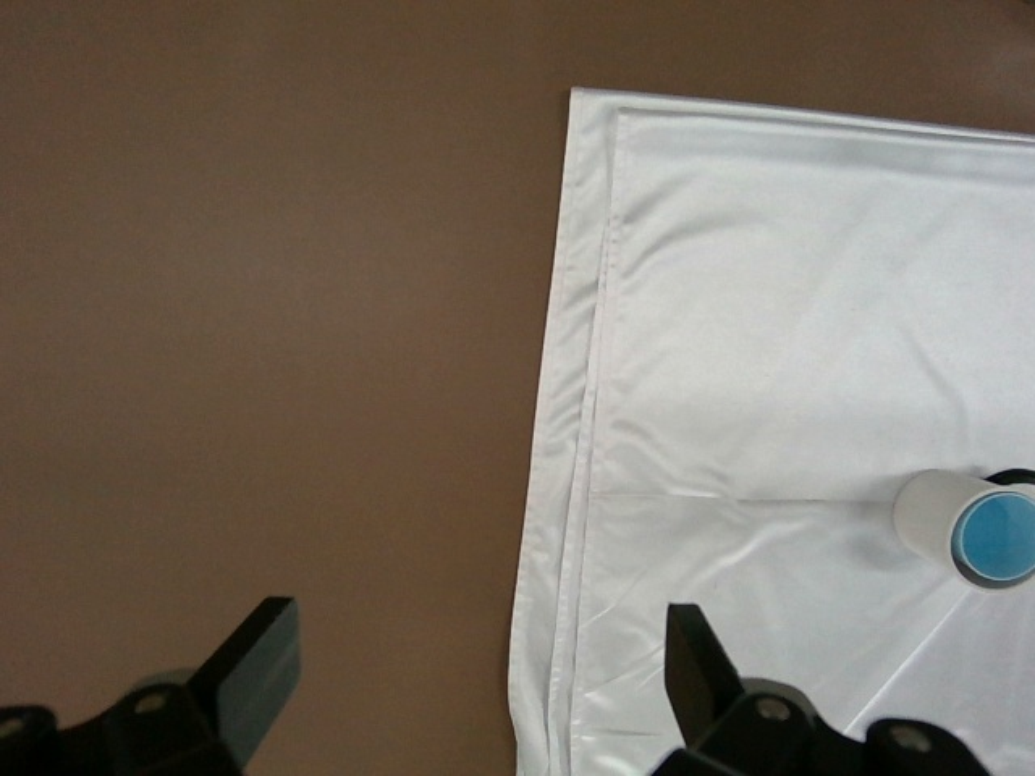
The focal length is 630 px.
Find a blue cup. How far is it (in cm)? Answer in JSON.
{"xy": [993, 534], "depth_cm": 52.8}
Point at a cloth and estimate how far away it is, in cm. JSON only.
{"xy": [793, 311], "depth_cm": 59.0}
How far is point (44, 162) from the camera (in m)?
0.567
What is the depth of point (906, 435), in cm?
60.4
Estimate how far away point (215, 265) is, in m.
0.579
